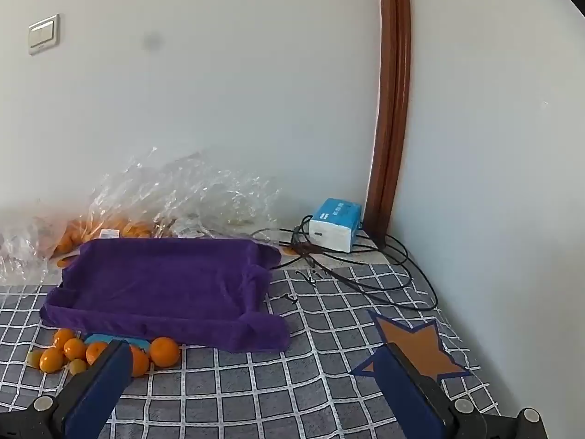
Q1. is the blue-white box thinner than 15 centimeters across
A1. yes

Q2. Any idea how far the blue-white box at pixel 335,223 is from the small smooth orange fruit at pixel 163,350 in cm? A rough figure will do. Digits only.
A2. 39

Q3. Please identify which of the purple towel and the small smooth orange fruit at pixel 163,350 is nearest the camera.
A3. small smooth orange fruit

